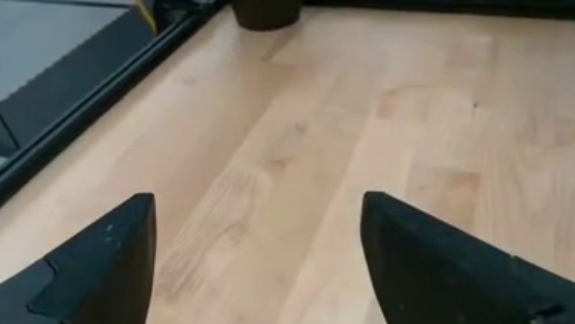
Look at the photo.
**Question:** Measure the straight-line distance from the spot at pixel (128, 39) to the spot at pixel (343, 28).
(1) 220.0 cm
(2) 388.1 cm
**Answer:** (1)

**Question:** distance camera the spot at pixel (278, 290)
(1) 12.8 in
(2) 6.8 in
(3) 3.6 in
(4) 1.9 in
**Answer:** (1)

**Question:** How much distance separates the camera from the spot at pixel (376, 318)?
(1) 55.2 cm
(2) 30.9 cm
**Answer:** (2)

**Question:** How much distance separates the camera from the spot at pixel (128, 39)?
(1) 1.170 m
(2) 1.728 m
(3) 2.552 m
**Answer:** (3)

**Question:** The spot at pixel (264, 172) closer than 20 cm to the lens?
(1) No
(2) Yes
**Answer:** (1)

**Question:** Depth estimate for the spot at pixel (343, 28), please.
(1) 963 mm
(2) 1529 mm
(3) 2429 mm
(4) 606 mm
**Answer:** (4)

